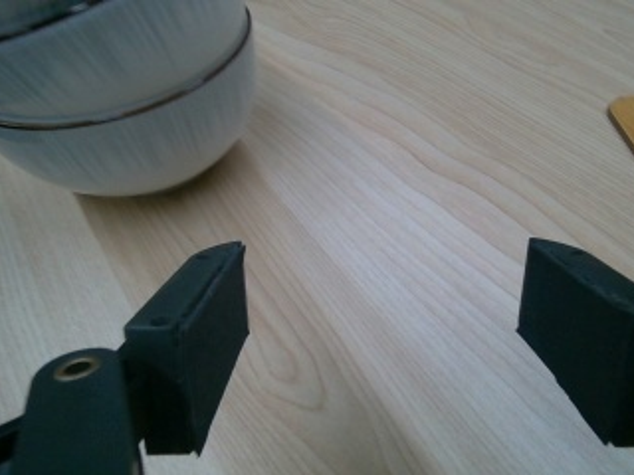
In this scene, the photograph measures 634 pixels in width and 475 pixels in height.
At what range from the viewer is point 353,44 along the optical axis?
0.280 metres

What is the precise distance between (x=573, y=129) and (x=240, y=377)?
0.207 m

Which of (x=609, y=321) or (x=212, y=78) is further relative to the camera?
(x=212, y=78)

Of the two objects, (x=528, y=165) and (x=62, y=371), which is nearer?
(x=62, y=371)

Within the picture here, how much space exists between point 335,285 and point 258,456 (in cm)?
6.7

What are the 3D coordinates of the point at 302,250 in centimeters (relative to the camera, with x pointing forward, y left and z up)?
(18.6, 0.6, -0.6)

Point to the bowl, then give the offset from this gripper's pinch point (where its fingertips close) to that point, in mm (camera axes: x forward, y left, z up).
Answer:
(100,97), offset (27, 85, 52)

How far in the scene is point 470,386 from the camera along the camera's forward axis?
0.479 feet

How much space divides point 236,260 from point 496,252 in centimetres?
12.6

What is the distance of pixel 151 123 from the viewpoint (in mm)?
150

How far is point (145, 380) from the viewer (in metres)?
0.069

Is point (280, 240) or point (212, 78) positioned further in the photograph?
point (280, 240)

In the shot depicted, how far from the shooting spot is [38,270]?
190 mm

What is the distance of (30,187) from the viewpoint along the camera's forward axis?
22.0 centimetres

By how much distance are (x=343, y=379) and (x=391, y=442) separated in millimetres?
26

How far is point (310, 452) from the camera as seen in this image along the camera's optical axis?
0.455 ft

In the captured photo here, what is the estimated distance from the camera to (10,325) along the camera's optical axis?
175 mm

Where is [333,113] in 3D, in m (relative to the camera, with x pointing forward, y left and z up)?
(0.238, -0.010, 0.069)
